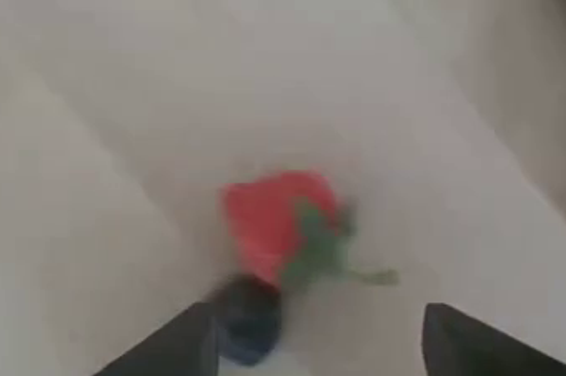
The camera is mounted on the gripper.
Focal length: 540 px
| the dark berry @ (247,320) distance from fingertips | 4 centimetres |
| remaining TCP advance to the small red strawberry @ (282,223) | 4 centimetres |
